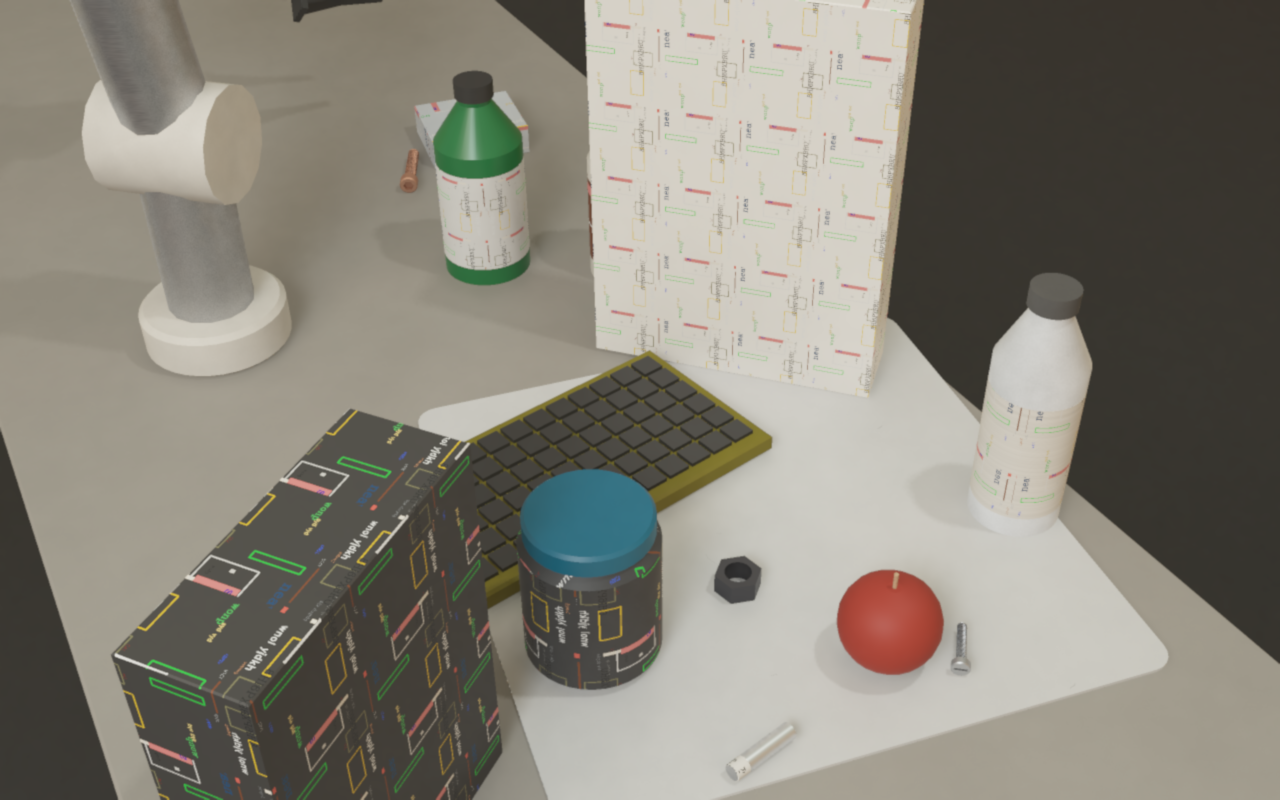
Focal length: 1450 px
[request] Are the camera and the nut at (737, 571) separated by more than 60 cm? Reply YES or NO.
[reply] YES
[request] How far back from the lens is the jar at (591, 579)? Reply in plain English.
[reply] From the viewpoint of this photo, the jar at (591, 579) is 77.0 cm away.
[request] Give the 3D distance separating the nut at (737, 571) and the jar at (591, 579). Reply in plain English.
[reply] The direct distance between the nut at (737, 571) and the jar at (591, 579) works out to 14.8 cm.
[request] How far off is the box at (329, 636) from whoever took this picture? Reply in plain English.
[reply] The box at (329, 636) sits 58.2 cm from the camera.
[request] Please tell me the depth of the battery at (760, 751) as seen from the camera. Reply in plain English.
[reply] Seen from the camera, the battery at (760, 751) lies at a depth of 77.8 cm.
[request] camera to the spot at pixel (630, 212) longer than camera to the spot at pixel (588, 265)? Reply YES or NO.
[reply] NO
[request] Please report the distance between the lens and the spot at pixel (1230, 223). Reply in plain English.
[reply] Looking through the camera, the spot at pixel (1230, 223) is about 286.7 cm away.
